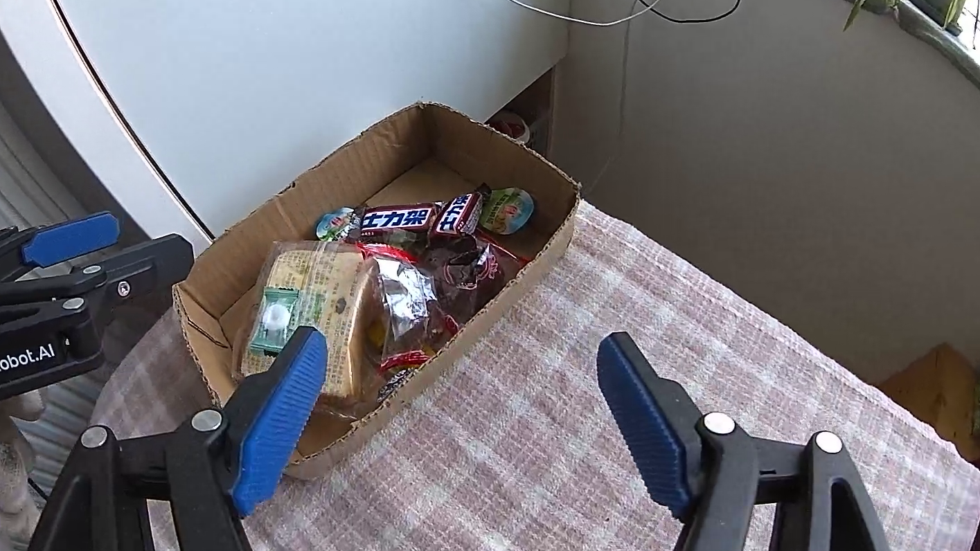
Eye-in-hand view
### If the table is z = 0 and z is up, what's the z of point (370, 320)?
38 mm

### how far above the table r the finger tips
150 mm

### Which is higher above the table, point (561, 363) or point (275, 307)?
Point (275, 307)

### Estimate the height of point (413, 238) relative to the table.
26 mm

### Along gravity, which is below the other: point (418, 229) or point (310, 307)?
Point (418, 229)

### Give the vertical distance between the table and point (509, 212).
28 mm

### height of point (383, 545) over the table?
0 mm

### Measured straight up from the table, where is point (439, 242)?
45 mm

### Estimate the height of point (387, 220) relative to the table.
26 mm

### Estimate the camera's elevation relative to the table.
274 mm

